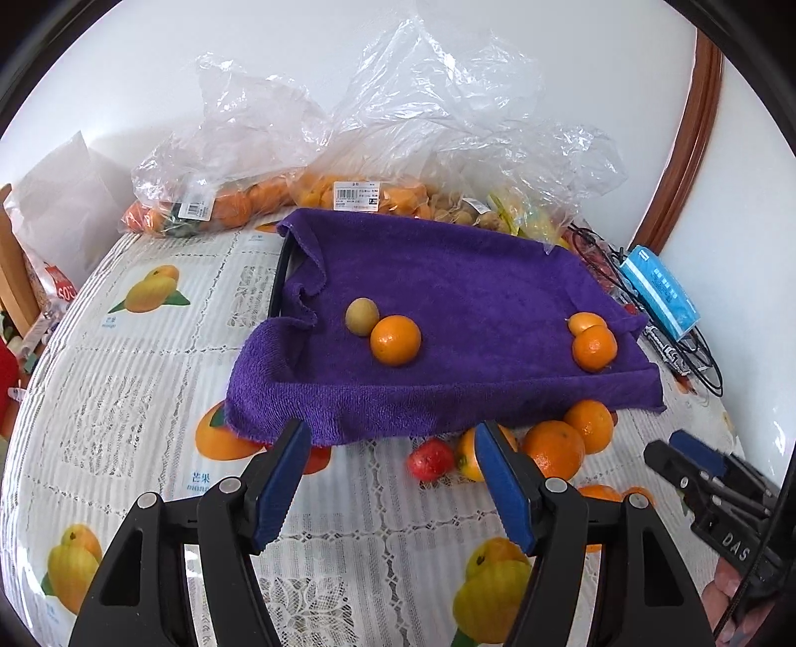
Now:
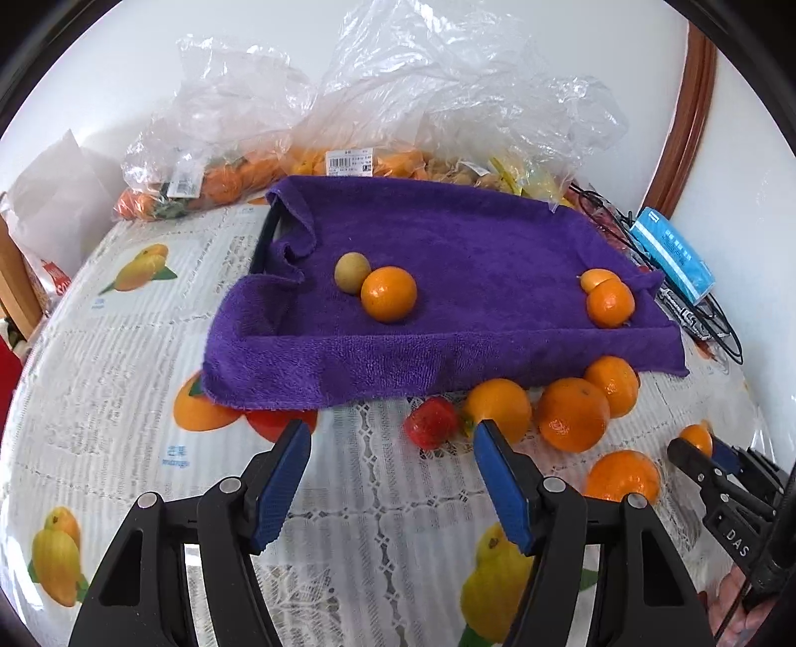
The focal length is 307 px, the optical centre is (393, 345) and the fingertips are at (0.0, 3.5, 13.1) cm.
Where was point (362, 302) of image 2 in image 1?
[372, 347]
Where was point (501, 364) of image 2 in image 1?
[494, 411]
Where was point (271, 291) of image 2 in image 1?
[288, 334]
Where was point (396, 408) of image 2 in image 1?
[399, 444]
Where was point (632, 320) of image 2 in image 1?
[615, 363]
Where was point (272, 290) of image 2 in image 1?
[288, 333]
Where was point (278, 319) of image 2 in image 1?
[294, 360]
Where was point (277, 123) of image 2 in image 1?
[293, 159]
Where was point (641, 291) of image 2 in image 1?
[625, 334]
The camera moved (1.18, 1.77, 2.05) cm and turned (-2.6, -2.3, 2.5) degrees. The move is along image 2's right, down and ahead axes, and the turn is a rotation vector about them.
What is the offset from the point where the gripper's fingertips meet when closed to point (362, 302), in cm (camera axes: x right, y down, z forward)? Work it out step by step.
Match in image 1: (372, 347)
Lens distortion: small
Without the rotation = (372, 347) rotated by (2.6, 2.3, -2.5) degrees = (384, 334)
Disparity in y = 334 - 302 = 32 px
Pixels from centre = 334 - 345 = -11 px
Depth = (focal length × move down - pixels from centre × move ahead) / disparity = (307 × 1.77 - (-11) × 2.05) / 32 = (543.39 - (-22.55)) / 32 = 565.94 / 32 = 17.7 cm
Right of the camera = (x - centre x) × depth / focal length = (362 - 393) × 17.7 / 307 = -1.8 cm
Down from the camera = (y - centre y) × depth / focal length = (302 - 345) × 17.7 / 307 = -2.5 cm
From the fingertips = (right, down, depth) - fingertips = (-1.8, -2.5, 17.7) - (0.0, 3.5, 13.1) = (-1.8, -6.0, 4.6) cm
Would the fingertips close on that exact spot? no
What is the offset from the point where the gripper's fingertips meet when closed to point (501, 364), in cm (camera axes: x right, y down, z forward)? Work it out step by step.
Match in image 1: (494, 411)
Lens distortion: too large to triangulate
Depth by eye ≈ 14.7 cm
Right of the camera ≈ 5.4 cm
Down from the camera ≈ 1.0 cm
From the fingertips = (right, down, depth) - fingertips = (5.4, 1.0, 14.7) - (0.0, 3.5, 13.1) = (5.4, -2.5, 1.6) cm
Would the fingertips close on that exact spot? no
